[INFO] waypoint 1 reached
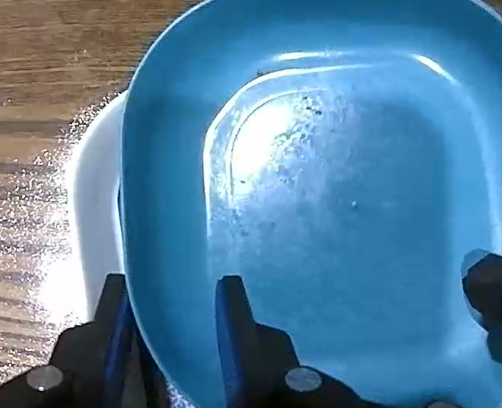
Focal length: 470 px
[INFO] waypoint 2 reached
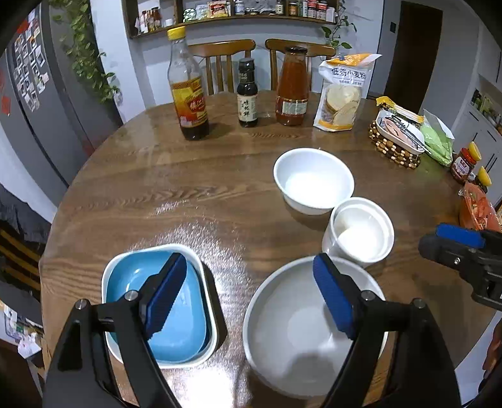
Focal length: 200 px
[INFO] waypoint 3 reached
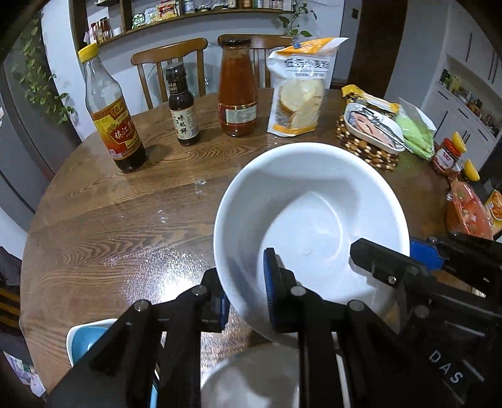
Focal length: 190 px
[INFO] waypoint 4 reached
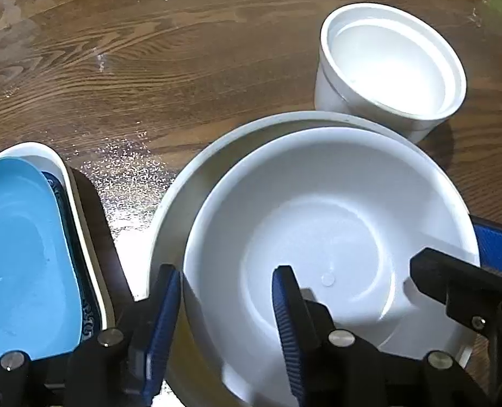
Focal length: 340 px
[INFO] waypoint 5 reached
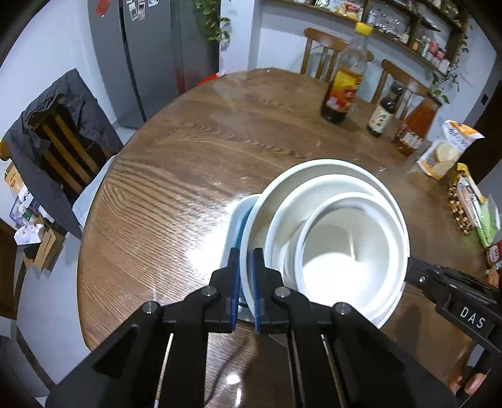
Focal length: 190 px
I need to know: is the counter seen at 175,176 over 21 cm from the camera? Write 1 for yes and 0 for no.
1
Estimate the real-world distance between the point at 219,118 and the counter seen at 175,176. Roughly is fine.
16 cm.
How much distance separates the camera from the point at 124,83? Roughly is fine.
96 cm.
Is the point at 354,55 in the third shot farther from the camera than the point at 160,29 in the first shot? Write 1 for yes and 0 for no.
1
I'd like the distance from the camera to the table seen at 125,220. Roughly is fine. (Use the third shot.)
25 cm.
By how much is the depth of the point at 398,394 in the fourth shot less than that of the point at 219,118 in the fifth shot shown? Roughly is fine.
28 cm.
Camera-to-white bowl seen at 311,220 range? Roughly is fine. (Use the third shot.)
14 cm.
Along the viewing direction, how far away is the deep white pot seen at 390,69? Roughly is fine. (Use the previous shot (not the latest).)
18 cm.
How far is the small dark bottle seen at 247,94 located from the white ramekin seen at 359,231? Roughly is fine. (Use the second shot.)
33 cm.
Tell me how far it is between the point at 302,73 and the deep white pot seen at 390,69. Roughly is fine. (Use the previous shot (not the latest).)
6 cm.
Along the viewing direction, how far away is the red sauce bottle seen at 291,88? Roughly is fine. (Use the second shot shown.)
35 cm.
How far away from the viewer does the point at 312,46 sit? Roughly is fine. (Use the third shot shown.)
23 cm.
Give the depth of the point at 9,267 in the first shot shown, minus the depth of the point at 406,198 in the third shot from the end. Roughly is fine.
-13 cm.
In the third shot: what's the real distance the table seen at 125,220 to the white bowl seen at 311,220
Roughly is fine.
26 cm.
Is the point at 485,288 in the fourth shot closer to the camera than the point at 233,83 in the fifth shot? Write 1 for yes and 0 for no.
1
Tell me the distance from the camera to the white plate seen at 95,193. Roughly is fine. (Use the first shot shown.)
12 cm.
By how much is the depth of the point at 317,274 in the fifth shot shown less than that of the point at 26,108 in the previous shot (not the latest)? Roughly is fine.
7 cm.
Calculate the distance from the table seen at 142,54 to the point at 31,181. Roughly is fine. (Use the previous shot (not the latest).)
13 cm.
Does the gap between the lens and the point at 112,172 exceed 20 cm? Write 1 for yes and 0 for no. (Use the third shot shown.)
1
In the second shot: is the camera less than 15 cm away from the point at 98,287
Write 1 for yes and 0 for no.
0
